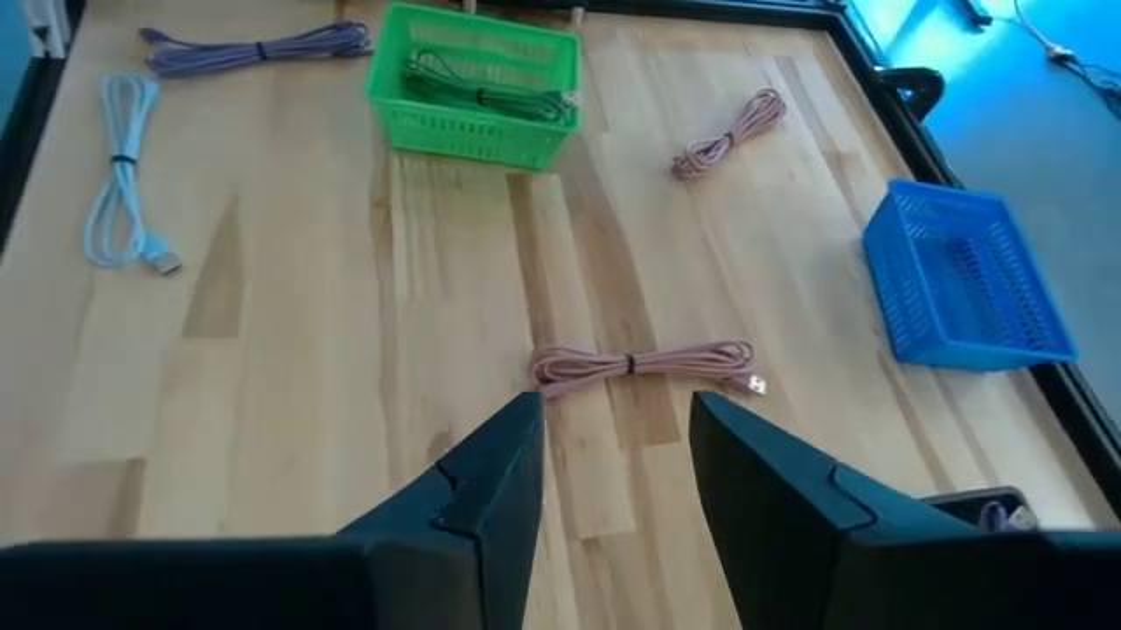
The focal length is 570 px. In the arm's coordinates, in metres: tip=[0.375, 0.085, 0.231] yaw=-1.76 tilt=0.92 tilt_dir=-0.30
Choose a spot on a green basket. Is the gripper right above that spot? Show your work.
Green basket: pixel (503, 53)
Going straight down, the gripper lands at: (527, 576)
Error right in the picture ≈ -0.043 m
Error up in the picture ≈ 0.393 m
Picture right, in the arm's axes = (cos(yaw), sin(yaw)) = (cos(-1.76), sin(-1.76)) = (-0.188, -0.982)
Picture up, in the arm's axes = (-sin(yaw), cos(yaw)) = (0.982, -0.188)
Move = error right * picture right + error up * picture up = -0.043 * (-0.188, -0.982) + 0.393 * (0.982, -0.188) = (0.394, -0.032) m
Target = tip + move = (0.375, 0.085) + (0.394, -0.032) = (0.769, 0.053) m
Distance to move = sqrt(0.394^2 + (-0.032)^2) = 0.395 m
Lined up (within 0.02 m)? 0.395 >= 0.02, so no
